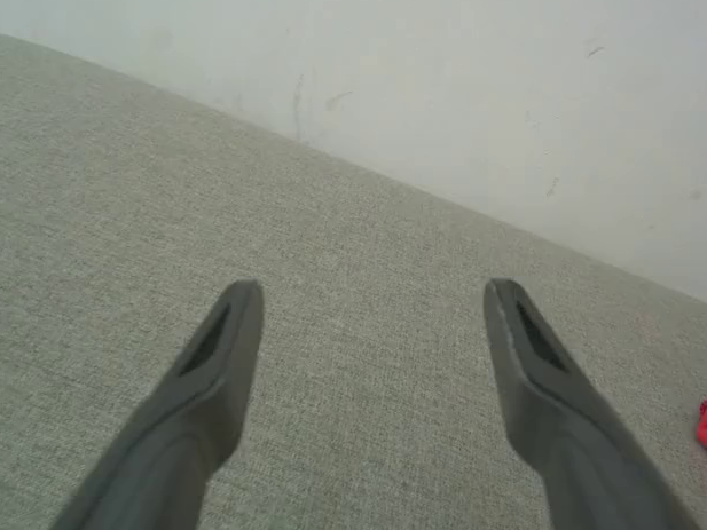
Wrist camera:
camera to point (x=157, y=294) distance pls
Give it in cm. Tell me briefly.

From the viewpoint of this photo, point (x=157, y=294) is 24.1 centimeters away.

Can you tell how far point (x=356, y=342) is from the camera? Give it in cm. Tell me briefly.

The range from the camera to point (x=356, y=342) is 25.1 centimeters.

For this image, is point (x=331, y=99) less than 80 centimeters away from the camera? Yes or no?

Yes.

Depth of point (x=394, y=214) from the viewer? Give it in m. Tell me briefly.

The range from the camera to point (x=394, y=214) is 0.362 meters.

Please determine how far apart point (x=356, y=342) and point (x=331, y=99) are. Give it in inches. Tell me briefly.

A straight line from point (x=356, y=342) to point (x=331, y=99) would be 13.7 inches long.

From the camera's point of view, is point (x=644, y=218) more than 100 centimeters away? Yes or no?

No.

